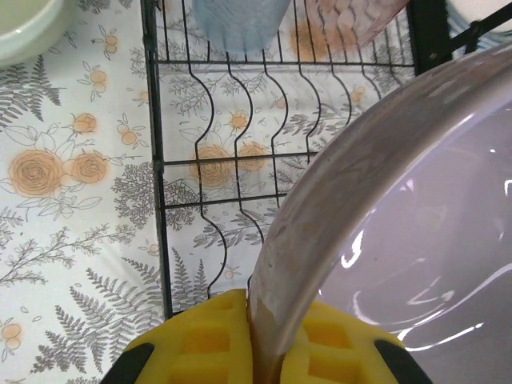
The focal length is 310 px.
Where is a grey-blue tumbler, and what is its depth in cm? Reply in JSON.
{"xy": [237, 26], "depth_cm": 24.8}
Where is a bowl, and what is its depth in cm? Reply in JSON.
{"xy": [33, 24], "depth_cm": 21.0}
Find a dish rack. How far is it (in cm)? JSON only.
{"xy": [186, 56], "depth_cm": 30.0}
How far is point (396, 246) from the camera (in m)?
0.122
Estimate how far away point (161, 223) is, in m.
0.284
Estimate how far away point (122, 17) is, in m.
0.287
